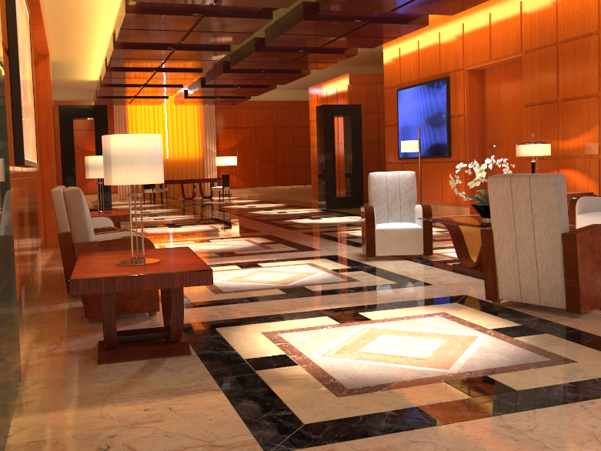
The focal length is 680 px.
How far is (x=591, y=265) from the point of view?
179 inches

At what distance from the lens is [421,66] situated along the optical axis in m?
13.2

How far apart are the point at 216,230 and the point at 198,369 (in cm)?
817

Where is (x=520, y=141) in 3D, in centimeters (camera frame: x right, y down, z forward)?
(356, -135, 1102)

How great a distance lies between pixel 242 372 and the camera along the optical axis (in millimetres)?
3570

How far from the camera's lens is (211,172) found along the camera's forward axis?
26815 mm

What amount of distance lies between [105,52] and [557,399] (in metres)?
16.8

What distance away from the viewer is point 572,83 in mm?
9287

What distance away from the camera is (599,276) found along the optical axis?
4.61 m

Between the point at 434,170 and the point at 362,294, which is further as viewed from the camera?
the point at 434,170

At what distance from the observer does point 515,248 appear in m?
4.77

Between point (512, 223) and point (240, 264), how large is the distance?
3.56m

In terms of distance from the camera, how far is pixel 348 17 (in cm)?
1059

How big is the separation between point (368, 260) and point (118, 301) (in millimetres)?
3383

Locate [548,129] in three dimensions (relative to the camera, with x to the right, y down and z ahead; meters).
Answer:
(3.57, -1.38, 9.81)

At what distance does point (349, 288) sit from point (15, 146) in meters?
2.90

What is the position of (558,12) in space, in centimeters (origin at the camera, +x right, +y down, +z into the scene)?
(360, -298, 948)

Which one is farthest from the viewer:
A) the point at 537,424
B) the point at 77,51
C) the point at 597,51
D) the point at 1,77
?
the point at 77,51

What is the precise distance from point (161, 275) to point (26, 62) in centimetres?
295

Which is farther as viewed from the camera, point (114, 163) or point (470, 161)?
point (470, 161)

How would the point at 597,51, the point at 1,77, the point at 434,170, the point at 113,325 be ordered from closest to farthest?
the point at 1,77 < the point at 113,325 < the point at 597,51 < the point at 434,170

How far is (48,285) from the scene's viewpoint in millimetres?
6510
